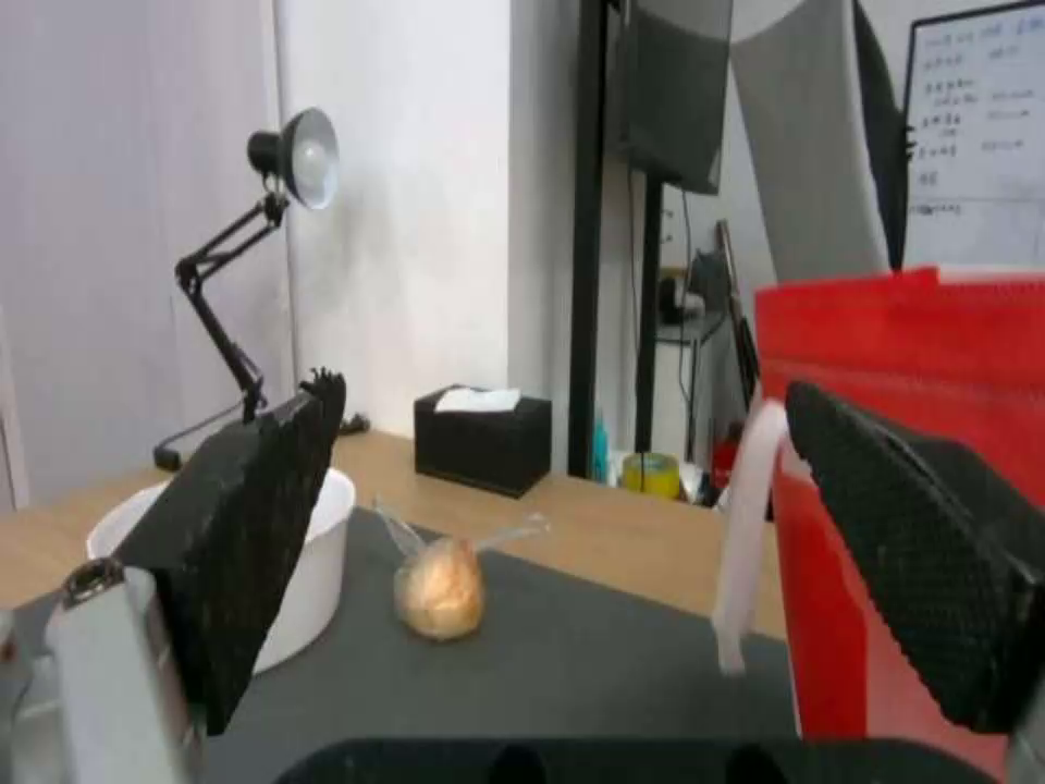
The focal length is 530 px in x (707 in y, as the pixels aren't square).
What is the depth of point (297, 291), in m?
1.14
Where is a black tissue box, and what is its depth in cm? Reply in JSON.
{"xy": [499, 453], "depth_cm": 81.6}
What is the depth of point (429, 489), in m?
0.84
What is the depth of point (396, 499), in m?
0.81
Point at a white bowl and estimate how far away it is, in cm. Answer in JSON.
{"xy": [310, 600], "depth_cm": 49.2}
